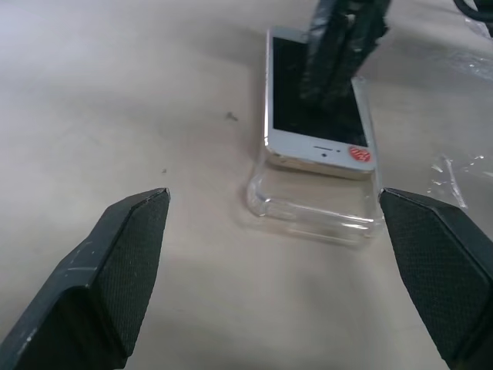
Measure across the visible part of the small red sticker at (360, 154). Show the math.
True size ≈ 1.1 cm
Opposite edges: (349, 151), (370, 157)
Apparent size = sqrt((370 - 349)^2 + (157 - 151)^2) = 22 px
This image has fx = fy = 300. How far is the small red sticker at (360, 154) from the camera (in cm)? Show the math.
Distance from the camera = focal length * true size / apparent size = 300 * 1.1 / 22 = 15.0 cm
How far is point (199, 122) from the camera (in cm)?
15.5
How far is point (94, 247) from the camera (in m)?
0.063
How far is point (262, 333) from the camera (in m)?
0.101
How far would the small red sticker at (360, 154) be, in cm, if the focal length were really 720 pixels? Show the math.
Distance from the camera = focal length * true size / apparent size = 720 * 1.1 / 22 = 36.0 cm
